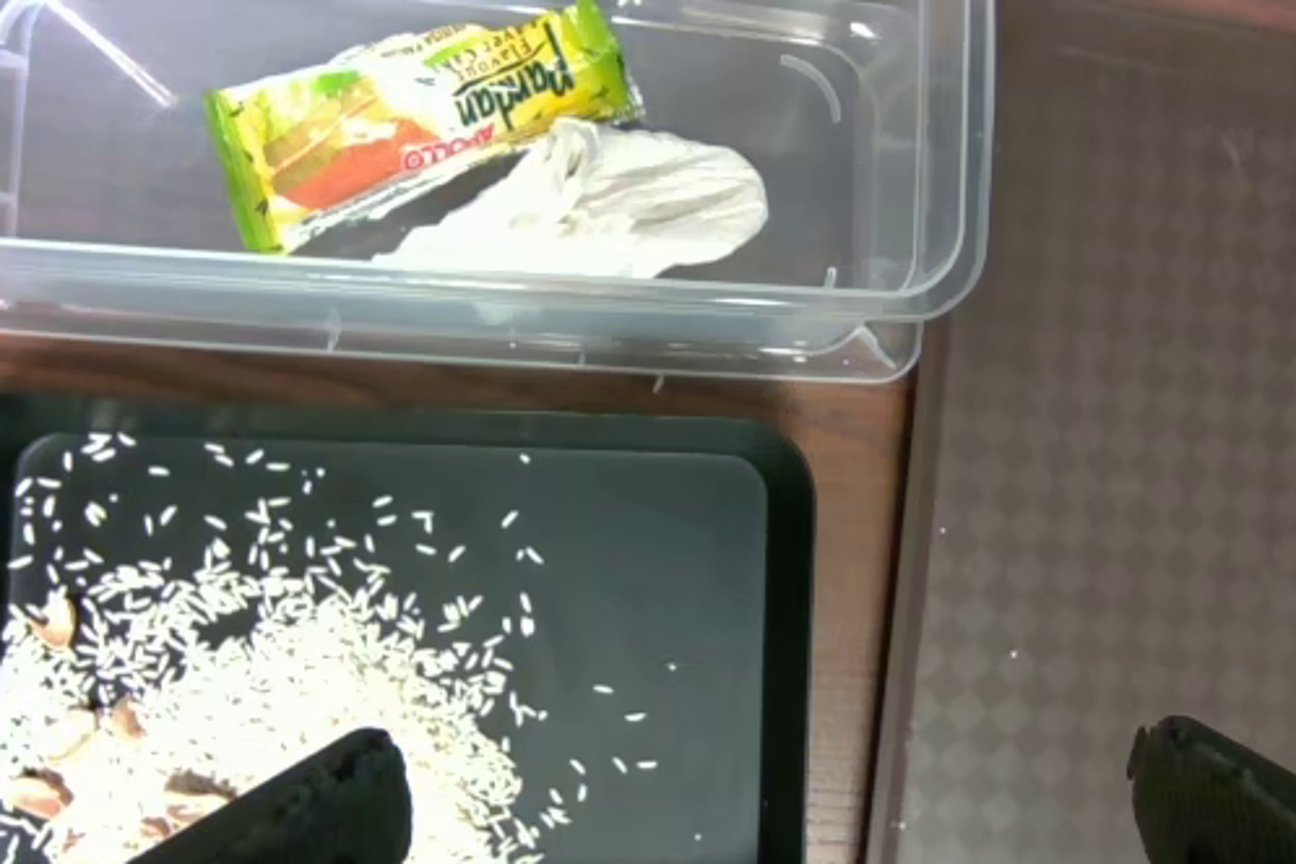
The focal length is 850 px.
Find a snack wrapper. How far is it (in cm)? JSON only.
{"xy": [344, 134], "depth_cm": 27.2}
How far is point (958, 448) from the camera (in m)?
0.313
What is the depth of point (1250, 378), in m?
0.328
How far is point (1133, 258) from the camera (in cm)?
32.4
